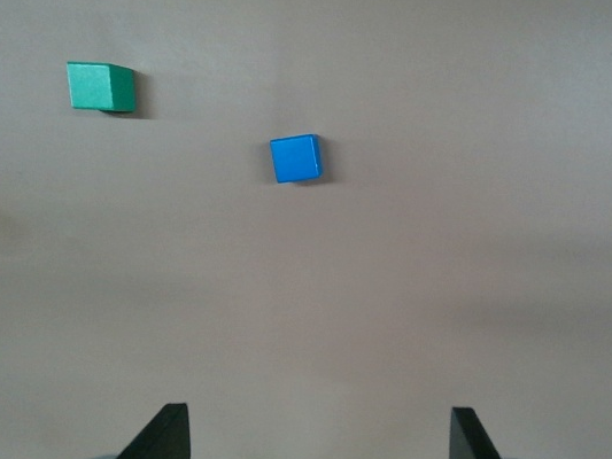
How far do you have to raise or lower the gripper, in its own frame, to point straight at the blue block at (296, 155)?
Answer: Up by 13.3 cm.
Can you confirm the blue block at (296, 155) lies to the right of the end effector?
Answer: No.
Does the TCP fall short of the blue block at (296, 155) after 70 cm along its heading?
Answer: No.
